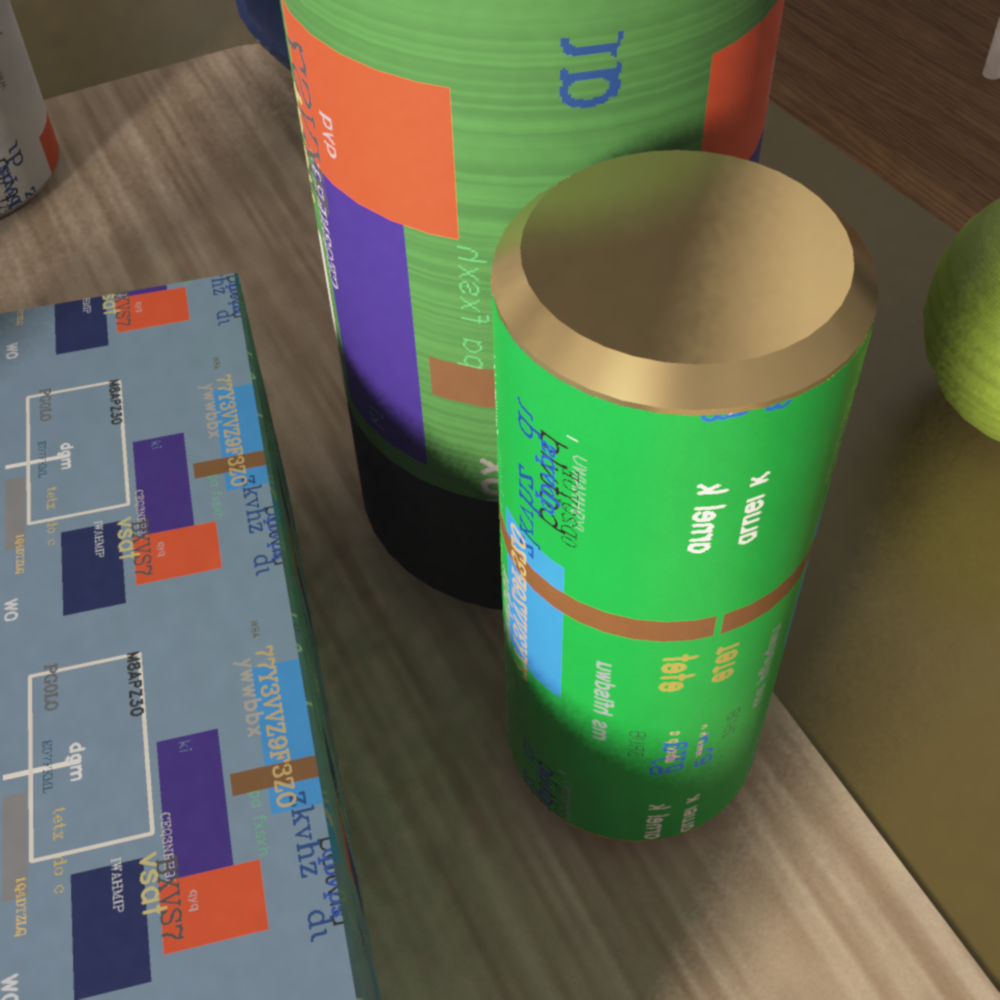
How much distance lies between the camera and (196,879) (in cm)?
18.0

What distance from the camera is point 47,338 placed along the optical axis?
0.832 ft

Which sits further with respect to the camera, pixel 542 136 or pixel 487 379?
pixel 487 379

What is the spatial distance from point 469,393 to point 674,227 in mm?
76

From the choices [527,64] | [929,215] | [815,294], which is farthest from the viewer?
[929,215]

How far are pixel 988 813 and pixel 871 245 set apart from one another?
0.18 m

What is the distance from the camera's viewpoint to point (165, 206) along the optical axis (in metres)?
0.40

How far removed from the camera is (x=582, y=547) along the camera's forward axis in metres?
0.19

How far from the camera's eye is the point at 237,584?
21.4 cm

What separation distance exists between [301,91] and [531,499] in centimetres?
8.7

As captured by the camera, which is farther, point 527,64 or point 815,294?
point 527,64

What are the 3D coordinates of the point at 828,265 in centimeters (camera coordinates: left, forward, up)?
(-4.4, 16.9, 3.1)

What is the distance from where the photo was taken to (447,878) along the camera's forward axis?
0.838 feet

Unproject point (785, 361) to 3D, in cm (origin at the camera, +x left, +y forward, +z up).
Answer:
(-3.6, 15.9, 1.7)

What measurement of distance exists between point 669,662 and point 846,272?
69 mm

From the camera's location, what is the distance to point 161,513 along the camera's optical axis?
0.22 m

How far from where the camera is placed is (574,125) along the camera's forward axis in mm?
195
